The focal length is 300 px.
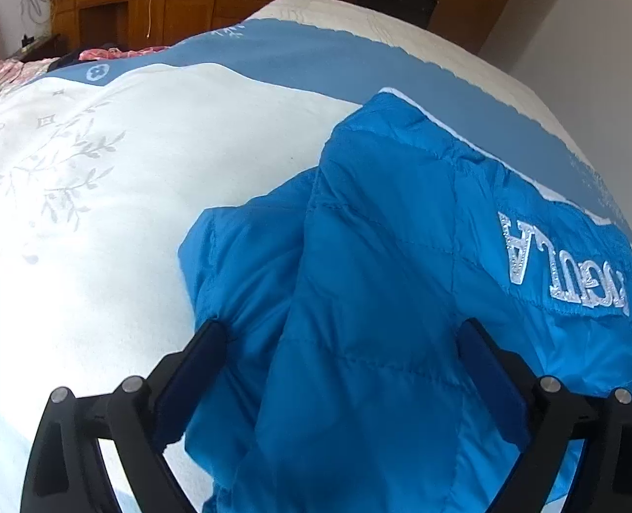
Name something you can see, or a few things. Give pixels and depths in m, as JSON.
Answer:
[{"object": "blue padded jacket", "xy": [389, 337], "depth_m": 0.102}, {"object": "bed", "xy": [96, 214], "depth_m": 0.144}]

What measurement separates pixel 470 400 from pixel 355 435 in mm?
47

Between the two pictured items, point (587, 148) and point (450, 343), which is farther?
point (587, 148)

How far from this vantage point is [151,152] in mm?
178

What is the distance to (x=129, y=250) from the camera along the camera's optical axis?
0.14 meters

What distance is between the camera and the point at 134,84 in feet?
0.68

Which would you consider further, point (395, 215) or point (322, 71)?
point (322, 71)

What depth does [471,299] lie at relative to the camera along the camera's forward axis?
123 millimetres

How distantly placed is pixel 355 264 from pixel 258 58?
0.29m

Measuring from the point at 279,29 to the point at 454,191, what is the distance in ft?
1.27

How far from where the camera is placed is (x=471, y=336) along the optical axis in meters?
0.10

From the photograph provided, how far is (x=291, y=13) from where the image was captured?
1.443 ft

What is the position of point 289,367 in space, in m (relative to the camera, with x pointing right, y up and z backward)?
(-0.009, -0.036, -0.093)

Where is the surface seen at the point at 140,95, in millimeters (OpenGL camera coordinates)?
(-156, 136, -201)

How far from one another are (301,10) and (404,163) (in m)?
0.57

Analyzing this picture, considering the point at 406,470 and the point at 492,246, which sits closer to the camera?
the point at 406,470

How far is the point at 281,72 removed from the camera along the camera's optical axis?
26.8cm

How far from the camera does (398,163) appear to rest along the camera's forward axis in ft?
0.50
